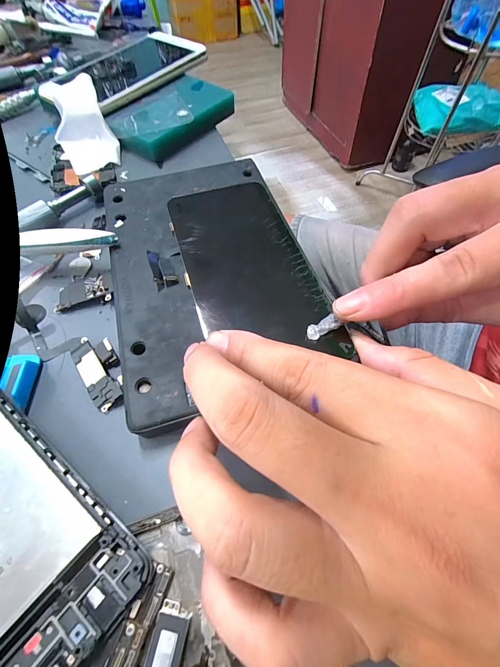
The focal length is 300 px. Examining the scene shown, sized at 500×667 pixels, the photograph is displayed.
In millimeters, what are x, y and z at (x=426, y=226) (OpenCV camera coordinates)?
(80, -48, 138)

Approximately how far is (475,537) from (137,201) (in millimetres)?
229

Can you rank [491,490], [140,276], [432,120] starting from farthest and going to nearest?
[432,120]
[140,276]
[491,490]

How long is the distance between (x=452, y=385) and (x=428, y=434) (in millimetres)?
51

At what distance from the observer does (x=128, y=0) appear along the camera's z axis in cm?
43.3

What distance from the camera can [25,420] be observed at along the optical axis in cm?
13.4

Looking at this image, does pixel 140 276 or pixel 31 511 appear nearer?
pixel 31 511

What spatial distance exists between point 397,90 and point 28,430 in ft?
5.231

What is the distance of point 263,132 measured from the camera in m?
1.656

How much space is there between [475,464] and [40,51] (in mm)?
556

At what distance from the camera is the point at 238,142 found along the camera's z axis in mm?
1588

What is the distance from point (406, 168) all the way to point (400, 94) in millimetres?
311

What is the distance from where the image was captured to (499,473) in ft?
0.226

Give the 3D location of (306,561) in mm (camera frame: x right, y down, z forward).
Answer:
(14, 56, 75)

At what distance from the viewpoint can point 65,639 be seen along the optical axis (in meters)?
0.095

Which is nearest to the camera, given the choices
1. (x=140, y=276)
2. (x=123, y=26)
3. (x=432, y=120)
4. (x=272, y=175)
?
(x=140, y=276)

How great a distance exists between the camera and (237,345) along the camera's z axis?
5.03 inches

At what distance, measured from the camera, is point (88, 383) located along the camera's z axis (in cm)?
15.2

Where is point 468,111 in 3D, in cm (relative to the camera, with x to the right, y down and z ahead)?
(69.9, -70.9, 97.6)

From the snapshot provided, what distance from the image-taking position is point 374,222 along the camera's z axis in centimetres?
123.7

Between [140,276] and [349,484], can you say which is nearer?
[349,484]

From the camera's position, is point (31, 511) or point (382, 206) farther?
point (382, 206)

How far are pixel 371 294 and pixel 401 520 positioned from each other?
0.094 meters
